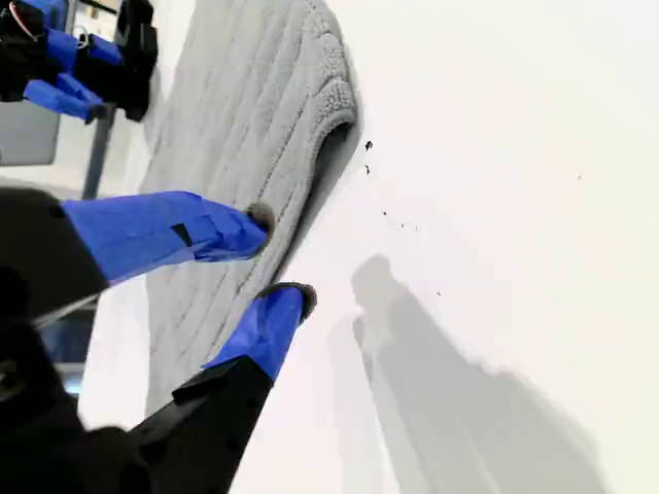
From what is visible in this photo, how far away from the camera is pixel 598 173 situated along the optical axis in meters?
0.09

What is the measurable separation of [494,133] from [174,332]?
28.1 cm

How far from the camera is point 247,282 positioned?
22.8cm

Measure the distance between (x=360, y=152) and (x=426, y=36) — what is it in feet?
0.14

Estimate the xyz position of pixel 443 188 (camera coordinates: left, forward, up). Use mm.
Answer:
(-30, 129, 16)

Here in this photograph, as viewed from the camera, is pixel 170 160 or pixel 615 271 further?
pixel 170 160

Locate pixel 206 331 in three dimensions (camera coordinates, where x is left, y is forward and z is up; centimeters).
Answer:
(7.4, 27.3, -5.0)

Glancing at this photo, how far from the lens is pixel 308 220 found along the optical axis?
0.628 feet

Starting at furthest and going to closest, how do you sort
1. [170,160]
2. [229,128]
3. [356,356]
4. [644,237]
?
[170,160], [229,128], [356,356], [644,237]

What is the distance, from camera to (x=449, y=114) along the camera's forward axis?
13.1cm

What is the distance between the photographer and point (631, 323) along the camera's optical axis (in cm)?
8.5

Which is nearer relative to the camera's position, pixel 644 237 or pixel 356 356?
pixel 644 237

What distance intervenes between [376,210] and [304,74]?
3.54 inches

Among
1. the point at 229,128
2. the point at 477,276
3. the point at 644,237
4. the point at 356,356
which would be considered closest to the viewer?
the point at 644,237

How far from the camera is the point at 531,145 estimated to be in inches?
4.21

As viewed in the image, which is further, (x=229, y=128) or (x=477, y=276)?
(x=229, y=128)

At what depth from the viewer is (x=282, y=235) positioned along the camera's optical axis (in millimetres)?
201

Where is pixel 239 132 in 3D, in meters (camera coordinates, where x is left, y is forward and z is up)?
(0.056, 0.279, 0.068)

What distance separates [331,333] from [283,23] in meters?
0.16

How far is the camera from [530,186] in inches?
4.17

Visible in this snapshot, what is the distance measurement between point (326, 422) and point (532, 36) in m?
0.13

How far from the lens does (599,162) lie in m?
0.09

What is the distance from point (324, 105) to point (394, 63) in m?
0.03
